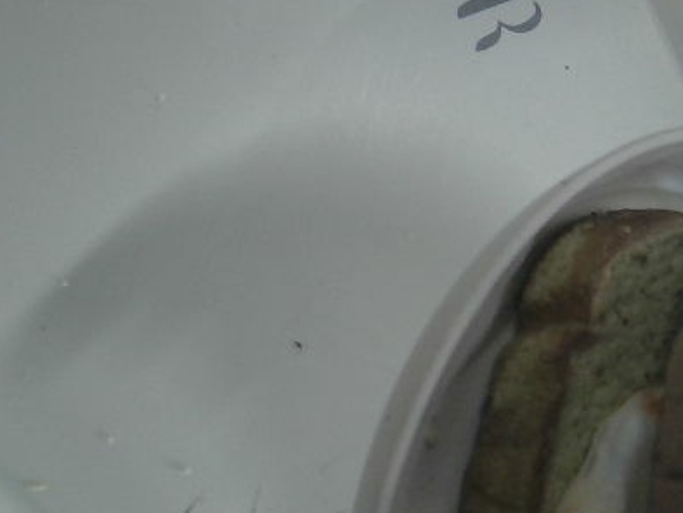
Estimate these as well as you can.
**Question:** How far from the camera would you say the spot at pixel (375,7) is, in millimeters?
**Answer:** about 223 mm

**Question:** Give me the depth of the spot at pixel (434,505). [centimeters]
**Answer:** about 17.2 cm

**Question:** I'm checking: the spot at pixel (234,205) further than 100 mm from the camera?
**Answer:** yep

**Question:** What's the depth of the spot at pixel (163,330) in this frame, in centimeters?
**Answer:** about 19.6 cm

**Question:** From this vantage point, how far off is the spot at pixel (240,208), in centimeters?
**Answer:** about 20.5 cm

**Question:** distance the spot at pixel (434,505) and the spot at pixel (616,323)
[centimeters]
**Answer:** about 5.3 cm

